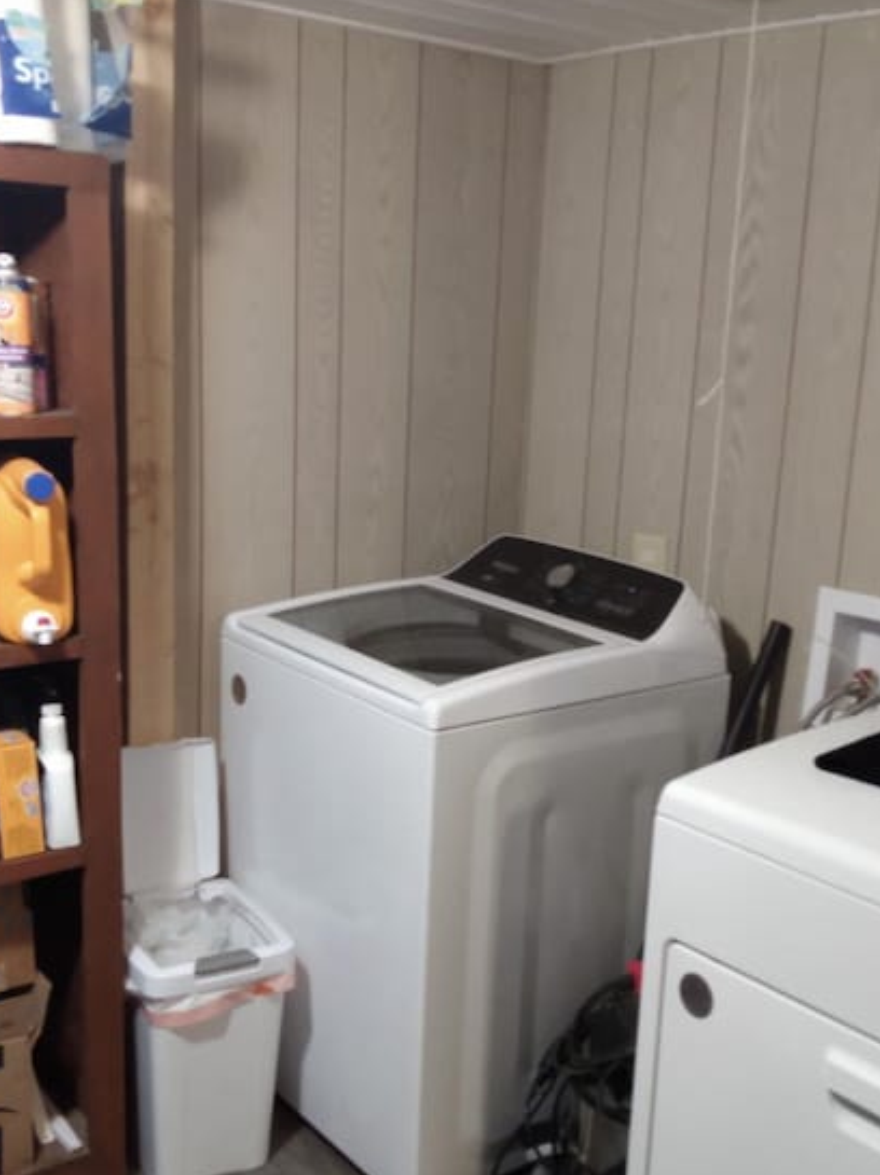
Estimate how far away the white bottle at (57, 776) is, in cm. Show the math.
Edges: (51, 702), (64, 850)
Physical size ≈ 22.2 cm
Apparent size = sqrt((64 - 51)^2 + (850 - 702)^2) = 149 px
Focal length ≈ 1390 px
Distance = focal length * physical size / apparent size = 1390 * 22.2 / 149 = 207.1 cm
